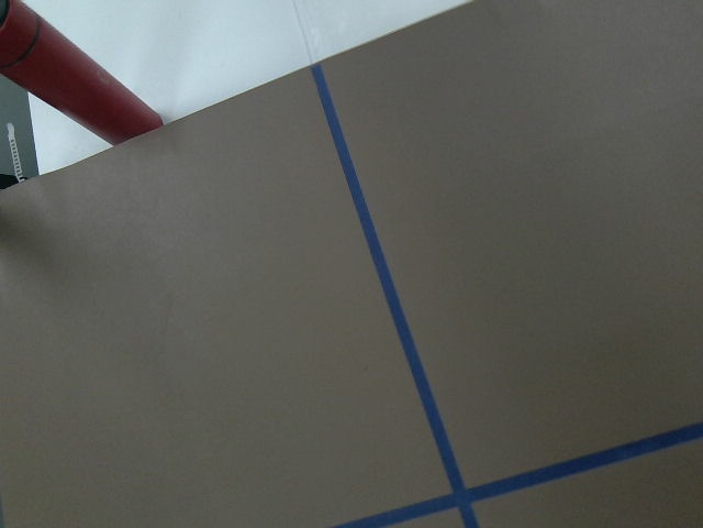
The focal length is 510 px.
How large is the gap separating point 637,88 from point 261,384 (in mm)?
383

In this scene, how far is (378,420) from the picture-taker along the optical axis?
1.296 feet

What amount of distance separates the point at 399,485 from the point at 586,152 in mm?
295

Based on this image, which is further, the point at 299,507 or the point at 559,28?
the point at 559,28

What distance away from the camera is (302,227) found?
0.44m

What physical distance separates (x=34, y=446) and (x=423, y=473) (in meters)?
0.34

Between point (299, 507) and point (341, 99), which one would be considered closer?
point (299, 507)

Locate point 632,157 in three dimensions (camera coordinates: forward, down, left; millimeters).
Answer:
(394, -84, -217)

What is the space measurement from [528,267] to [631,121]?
14.1 cm

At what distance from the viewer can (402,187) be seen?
16.72 inches

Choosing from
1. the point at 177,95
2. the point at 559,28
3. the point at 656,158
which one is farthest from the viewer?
the point at 177,95

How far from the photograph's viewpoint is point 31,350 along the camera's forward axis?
0.46 meters

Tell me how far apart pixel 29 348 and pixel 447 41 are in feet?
1.52

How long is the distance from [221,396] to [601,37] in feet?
1.41

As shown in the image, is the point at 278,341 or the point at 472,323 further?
the point at 278,341

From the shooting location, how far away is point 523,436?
372 millimetres

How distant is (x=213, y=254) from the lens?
44.7 centimetres

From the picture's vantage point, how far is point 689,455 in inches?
13.74

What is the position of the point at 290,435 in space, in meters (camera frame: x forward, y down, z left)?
(0.406, 0.133, 0.049)

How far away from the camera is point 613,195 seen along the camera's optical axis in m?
0.39

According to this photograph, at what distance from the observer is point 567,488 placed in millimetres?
360

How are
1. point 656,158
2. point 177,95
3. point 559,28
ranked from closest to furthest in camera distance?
point 656,158 → point 559,28 → point 177,95

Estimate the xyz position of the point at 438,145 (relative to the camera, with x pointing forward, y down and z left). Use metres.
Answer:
(0.425, -0.101, -0.072)
